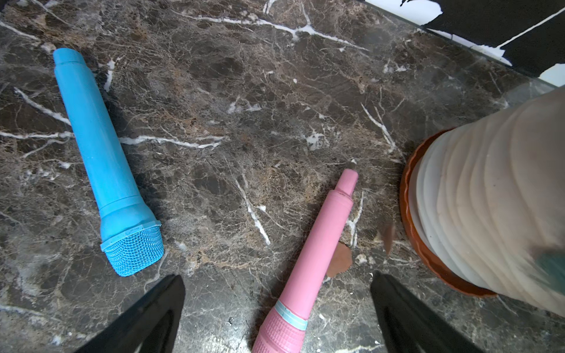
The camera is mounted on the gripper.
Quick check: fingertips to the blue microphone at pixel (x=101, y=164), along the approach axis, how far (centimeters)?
11.2 cm.
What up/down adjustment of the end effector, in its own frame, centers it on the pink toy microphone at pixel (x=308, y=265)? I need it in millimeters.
Down 95 mm.
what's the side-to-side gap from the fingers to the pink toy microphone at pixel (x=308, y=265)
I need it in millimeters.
Right 34 mm.
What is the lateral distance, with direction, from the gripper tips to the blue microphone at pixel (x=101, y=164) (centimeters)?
Left 17.1 cm.
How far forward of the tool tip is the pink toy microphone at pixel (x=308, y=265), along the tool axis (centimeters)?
8.6 cm.
